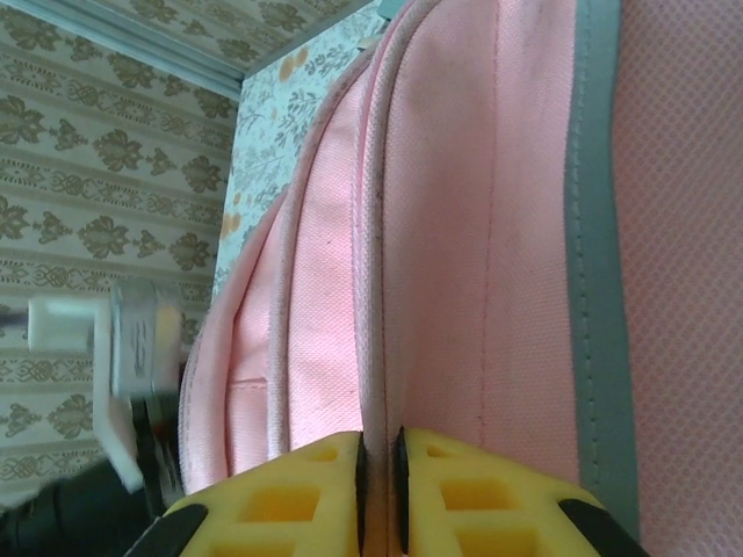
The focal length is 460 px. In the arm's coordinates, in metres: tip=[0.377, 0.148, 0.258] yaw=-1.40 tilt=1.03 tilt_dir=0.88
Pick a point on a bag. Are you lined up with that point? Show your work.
Bag: pixel (464, 232)
Spot straight below the gripper: (692, 414)
Error right in the picture ~ 0.012 m, ignoring height (the point only appears left of the landing spot because of the viewpoint)
Error up in the picture ~ 0.050 m
Picture right, in the arm's axes = (cos(yaw), sin(yaw)) = (cos(-1.40), sin(-1.40)) = (0.170, -0.985)
Picture up, in the arm's axes = (-sin(yaw), cos(yaw)) = (0.985, 0.170)
Move = error right * picture right + error up * picture up = 0.012 * (0.170, -0.985) + 0.050 * (0.985, 0.170) = (0.051, -0.003) m
Goal = tip + move = (0.377, 0.148) + (0.051, -0.003) = (0.428, 0.145) m
Distance to move = sqrt(0.051**2 + (-0.003)**2) = 0.051 m
Lined up (within 0.02 m)? 0.051 >= 0.02, so no
